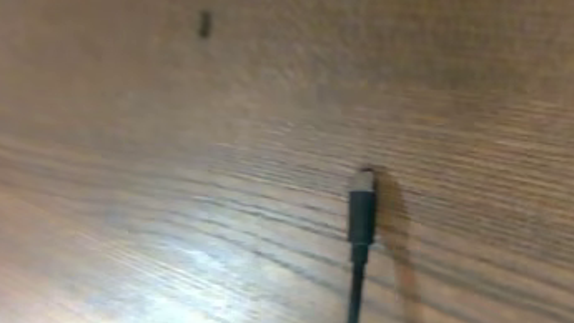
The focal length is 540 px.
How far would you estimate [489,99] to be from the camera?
0.159 m

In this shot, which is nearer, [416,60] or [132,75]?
[416,60]

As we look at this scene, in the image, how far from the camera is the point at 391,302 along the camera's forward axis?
7.44 inches

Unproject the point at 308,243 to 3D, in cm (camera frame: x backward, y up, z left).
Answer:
(-21.0, -3.2, -0.9)

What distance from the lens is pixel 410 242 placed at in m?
0.181

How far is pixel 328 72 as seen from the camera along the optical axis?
0.195 m

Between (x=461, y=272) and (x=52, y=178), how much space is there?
238 millimetres

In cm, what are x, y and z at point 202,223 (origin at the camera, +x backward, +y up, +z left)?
(-24.6, -2.8, 3.6)

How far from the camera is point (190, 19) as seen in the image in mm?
236

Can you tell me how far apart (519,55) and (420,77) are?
3.3 centimetres

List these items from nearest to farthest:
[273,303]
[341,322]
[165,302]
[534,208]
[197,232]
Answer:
[534,208], [341,322], [273,303], [197,232], [165,302]

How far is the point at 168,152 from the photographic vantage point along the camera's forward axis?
0.254 meters

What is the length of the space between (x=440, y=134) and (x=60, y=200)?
0.749 feet

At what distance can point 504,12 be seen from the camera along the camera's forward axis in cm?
15.3

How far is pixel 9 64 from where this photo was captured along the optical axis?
1.089 ft

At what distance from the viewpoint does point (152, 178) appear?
264mm

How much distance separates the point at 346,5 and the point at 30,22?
20.2cm

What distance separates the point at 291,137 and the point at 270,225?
0.125ft

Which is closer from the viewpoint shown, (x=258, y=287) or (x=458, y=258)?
(x=458, y=258)

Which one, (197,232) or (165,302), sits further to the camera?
(165,302)

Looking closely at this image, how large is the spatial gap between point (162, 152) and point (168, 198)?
0.022 meters

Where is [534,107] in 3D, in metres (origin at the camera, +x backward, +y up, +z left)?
(-0.150, 0.016, -0.073)

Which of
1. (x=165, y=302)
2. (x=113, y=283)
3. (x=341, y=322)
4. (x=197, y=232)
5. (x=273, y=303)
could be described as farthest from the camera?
(x=113, y=283)
